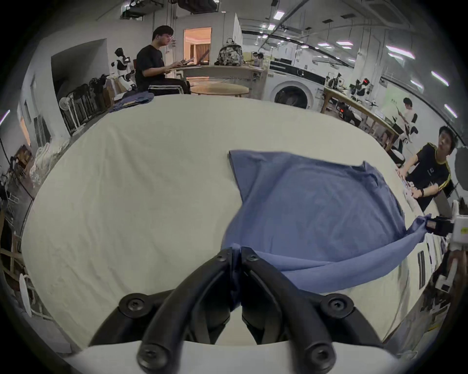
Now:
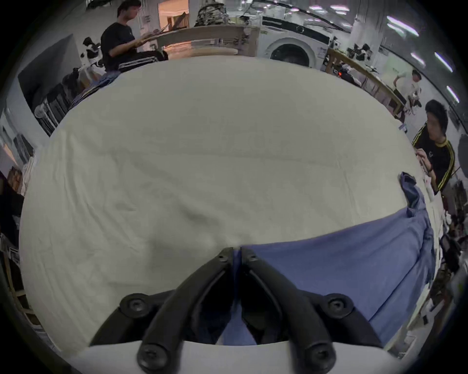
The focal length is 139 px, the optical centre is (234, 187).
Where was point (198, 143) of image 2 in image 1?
[216, 153]
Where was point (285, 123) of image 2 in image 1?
[266, 147]
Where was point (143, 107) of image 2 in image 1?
[183, 128]
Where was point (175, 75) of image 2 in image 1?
[201, 110]
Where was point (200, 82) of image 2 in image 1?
[218, 119]
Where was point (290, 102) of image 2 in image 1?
[274, 135]
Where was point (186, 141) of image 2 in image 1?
[210, 151]
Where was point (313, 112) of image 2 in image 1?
[288, 142]
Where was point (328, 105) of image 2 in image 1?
[303, 137]
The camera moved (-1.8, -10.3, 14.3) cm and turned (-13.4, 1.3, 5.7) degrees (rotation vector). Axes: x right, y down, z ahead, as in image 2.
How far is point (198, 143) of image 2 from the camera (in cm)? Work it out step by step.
Match in image 1: (216, 153)
Lens distortion: small
With the camera's turn undone = (216, 153) rotated by (13.4, -1.3, -5.7) degrees = (206, 118)
Parallax in y = 118 - 143 = -25 px
Pixels from centre = 118 - 187 = -69 px
Depth = (focal length × move down - pixels from centre × move ahead) / parallax = (139 × (-10.3) - (-69) × 14.3) / (-25) = (-1431.7 - (-986.7)) / (-25) = -445 / (-25) = 17.8 cm
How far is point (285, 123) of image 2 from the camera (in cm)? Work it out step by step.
Match in image 1: (266, 147)
Lens distortion: too large to triangulate
Depth ≈ 21.1 cm
